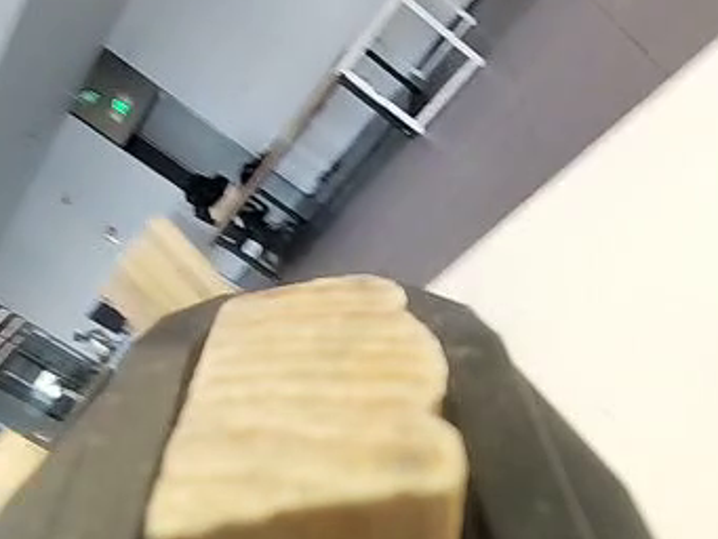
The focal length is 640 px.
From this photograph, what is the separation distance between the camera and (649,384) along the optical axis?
0.33 m

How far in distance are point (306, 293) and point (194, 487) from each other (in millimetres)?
31

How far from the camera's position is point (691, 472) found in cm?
28.7

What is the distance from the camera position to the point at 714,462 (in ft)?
0.92

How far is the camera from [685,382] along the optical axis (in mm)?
315

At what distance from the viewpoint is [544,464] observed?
0.06m

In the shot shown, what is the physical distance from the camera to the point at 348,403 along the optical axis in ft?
0.22

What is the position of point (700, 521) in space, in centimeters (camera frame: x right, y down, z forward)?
(13.9, 10.2, 27.1)

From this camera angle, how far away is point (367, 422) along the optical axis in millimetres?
65

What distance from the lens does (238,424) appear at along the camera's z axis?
65 mm

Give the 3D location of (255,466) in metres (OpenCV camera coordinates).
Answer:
(-0.010, 0.018, 0.060)

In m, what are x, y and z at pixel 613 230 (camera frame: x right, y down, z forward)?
(0.172, -0.027, 0.436)

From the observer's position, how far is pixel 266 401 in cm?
6.7
